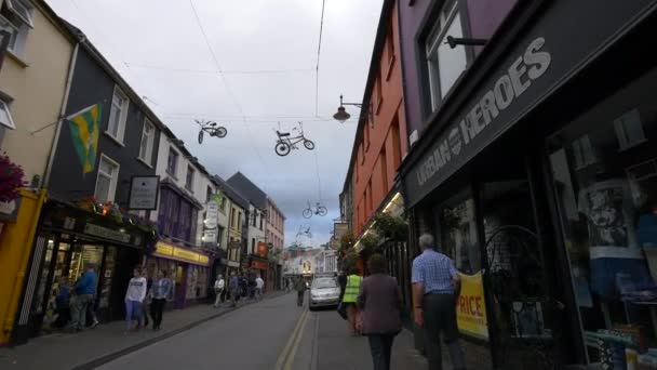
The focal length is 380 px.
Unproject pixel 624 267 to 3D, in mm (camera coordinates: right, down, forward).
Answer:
(2677, 749, 3477)

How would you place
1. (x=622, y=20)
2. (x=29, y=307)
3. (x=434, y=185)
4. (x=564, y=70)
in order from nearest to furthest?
1. (x=622, y=20)
2. (x=564, y=70)
3. (x=434, y=185)
4. (x=29, y=307)

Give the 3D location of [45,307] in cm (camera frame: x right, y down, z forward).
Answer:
(-751, 326, 1020)

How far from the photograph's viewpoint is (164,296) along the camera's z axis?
11984mm

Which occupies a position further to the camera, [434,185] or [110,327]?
[110,327]

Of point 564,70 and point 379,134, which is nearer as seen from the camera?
point 564,70

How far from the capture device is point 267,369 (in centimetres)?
666

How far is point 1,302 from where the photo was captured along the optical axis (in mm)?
8320

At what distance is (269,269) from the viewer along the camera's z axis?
47.5m

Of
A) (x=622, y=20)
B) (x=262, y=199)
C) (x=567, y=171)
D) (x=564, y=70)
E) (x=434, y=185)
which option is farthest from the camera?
(x=262, y=199)

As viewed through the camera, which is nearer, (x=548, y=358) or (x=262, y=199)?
(x=548, y=358)

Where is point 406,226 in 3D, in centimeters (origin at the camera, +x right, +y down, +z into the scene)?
(189, 100, 924)

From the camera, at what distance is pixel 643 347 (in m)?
3.27

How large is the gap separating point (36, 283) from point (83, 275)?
5.11ft

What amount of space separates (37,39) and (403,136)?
9569mm

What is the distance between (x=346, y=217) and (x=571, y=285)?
31.9 meters

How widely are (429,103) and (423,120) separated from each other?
40 cm

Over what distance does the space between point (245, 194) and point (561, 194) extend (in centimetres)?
4505

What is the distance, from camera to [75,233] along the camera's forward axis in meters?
10.7

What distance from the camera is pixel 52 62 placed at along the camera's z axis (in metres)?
10.1

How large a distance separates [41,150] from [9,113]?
4.49ft

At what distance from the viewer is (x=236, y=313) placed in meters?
18.6

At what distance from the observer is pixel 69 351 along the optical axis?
7934mm
